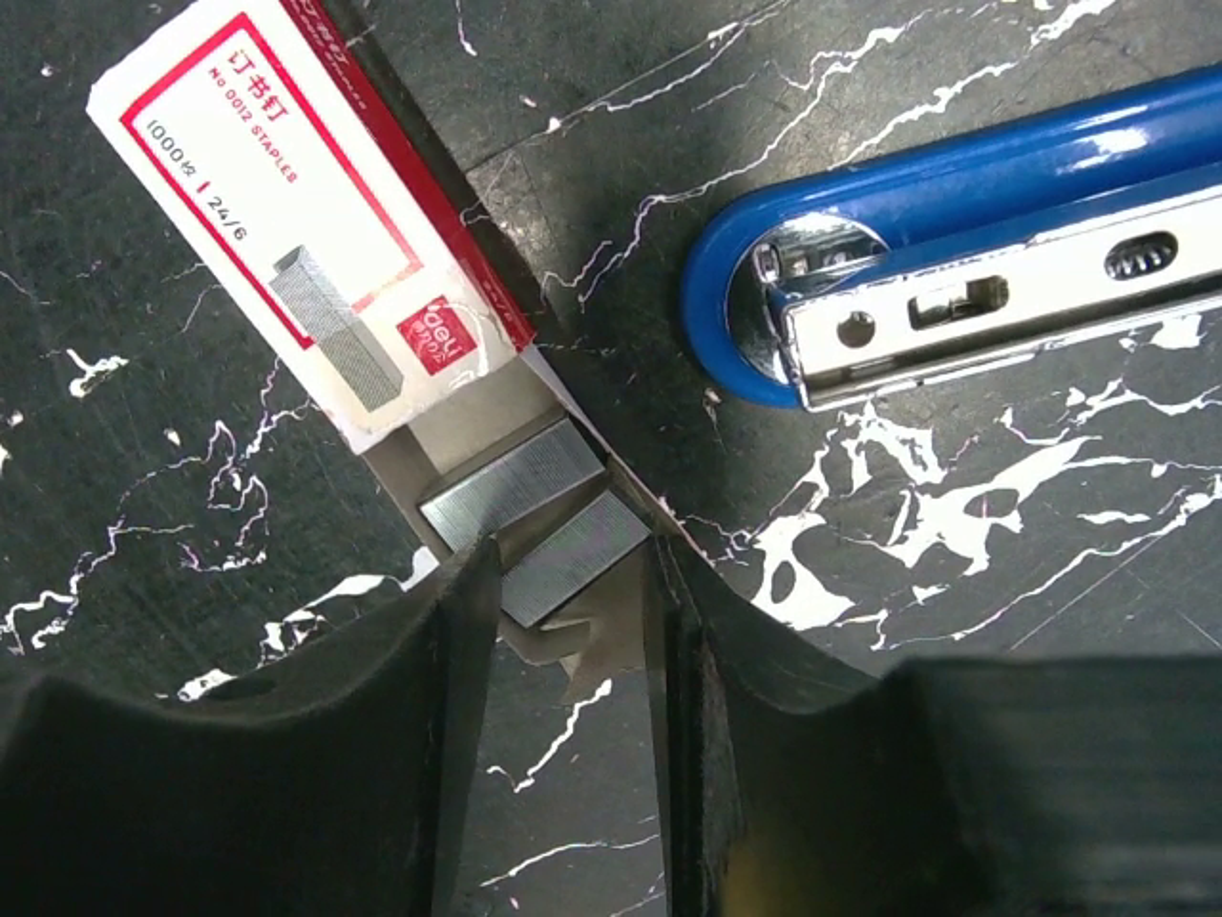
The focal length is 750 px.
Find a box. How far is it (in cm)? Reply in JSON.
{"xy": [243, 113], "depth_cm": 11.2}
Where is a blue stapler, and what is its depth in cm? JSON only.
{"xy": [957, 256], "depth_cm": 10.0}
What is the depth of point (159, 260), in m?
0.140
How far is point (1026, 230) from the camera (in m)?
0.100
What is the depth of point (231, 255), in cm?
12.1
